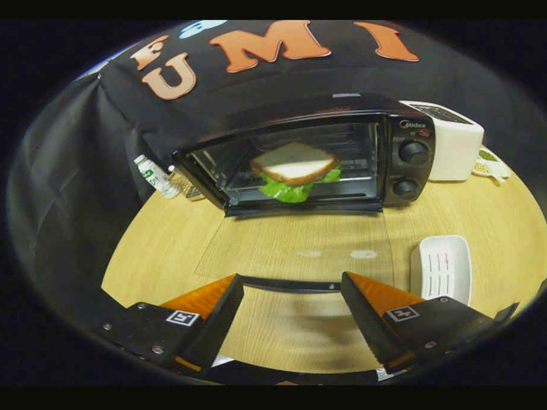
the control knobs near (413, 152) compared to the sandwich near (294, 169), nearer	the control knobs
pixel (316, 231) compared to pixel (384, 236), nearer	pixel (384, 236)
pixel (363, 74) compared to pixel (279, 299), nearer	pixel (279, 299)
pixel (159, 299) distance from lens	34 centimetres
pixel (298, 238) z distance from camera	32 centimetres
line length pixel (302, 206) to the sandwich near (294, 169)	9 centimetres
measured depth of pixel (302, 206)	34 centimetres
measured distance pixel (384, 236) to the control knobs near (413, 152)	15 centimetres
